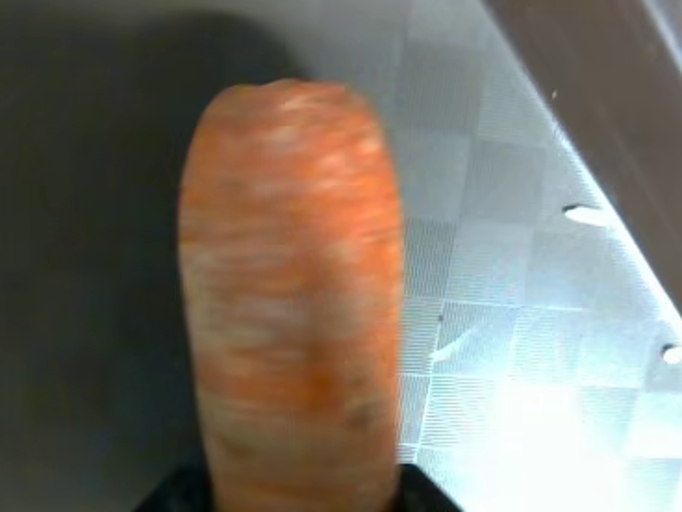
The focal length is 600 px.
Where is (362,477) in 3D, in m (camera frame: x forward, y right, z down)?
(0.077, 0.003, 0.029)

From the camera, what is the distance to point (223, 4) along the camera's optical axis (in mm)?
82

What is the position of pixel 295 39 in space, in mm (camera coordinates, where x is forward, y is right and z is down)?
(84, -6, -30)

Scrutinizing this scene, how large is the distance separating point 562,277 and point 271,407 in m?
0.052

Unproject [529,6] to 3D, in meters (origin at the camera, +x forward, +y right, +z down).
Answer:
(0.087, 0.026, -0.034)

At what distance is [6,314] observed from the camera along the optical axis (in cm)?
8.3

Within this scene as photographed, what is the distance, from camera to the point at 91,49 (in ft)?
0.260

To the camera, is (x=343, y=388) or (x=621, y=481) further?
(x=621, y=481)

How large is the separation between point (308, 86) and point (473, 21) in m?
0.030

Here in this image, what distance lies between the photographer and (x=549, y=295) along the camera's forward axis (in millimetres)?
98

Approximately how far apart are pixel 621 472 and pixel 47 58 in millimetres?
112

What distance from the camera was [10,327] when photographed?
8.4cm

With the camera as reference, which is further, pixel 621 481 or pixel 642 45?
pixel 621 481

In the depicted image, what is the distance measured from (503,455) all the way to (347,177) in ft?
0.195

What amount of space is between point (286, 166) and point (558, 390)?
0.206 feet

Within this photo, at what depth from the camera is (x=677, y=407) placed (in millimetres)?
106

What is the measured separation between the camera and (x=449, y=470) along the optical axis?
0.101 m

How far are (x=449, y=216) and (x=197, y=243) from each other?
0.131 ft

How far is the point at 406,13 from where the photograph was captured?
0.283 feet

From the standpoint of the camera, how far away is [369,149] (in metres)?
0.072

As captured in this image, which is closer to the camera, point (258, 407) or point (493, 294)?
point (258, 407)
